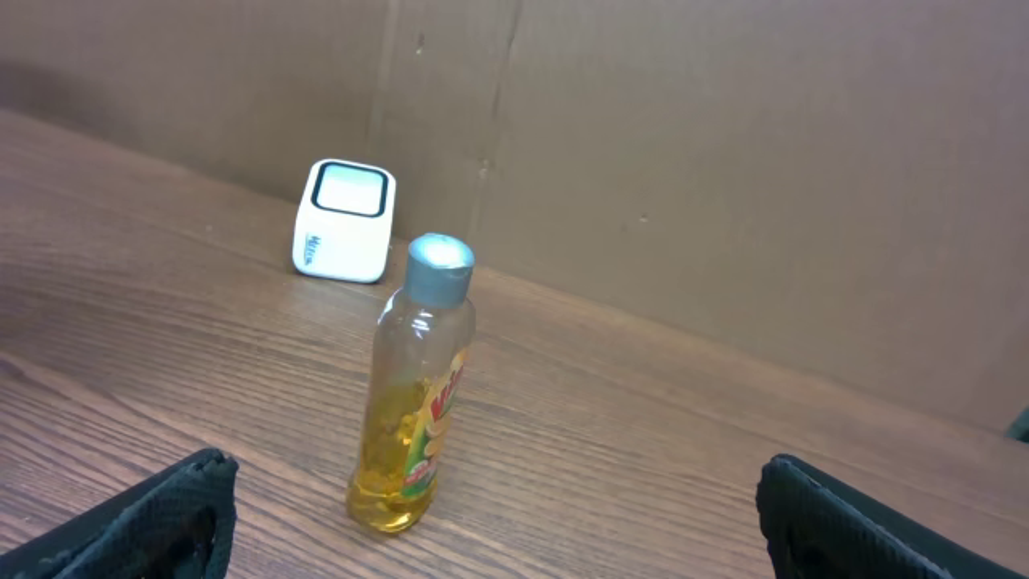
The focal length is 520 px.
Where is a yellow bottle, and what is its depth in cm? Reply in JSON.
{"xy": [426, 320], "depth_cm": 24.0}
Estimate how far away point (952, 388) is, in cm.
58.5
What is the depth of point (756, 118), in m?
0.528
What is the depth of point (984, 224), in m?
0.519
